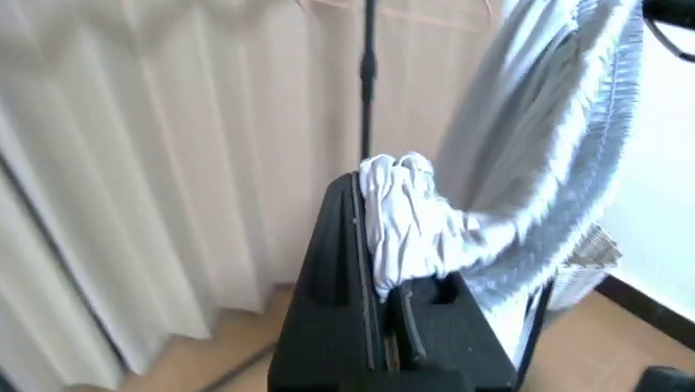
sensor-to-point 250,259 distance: 111 centimeters
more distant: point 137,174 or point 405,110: point 405,110
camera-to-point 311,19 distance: 89 centimeters
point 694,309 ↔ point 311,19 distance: 135 centimeters
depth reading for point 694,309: 118 centimeters
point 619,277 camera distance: 133 centimeters
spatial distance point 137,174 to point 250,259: 40 centimeters
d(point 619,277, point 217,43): 141 centimeters
